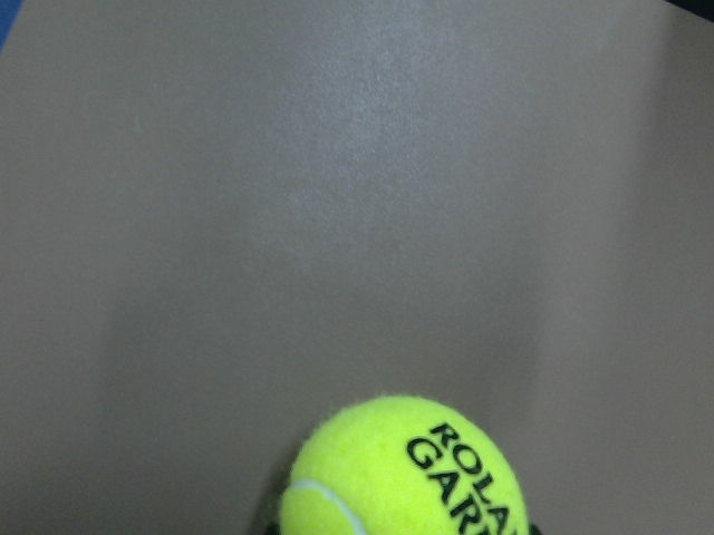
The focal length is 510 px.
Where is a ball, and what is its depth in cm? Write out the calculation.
Pixel: (397, 465)
Edges: (293, 465), (508, 465)
Size in the image = 508 - 293 = 215 px
Actual size: about 6.1 cm
Distance = focal length * actual size / size in the image = 510 * 6.1 / 215 = 14.5 cm
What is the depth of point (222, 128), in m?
0.187
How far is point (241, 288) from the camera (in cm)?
18.2
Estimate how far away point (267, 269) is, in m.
0.184
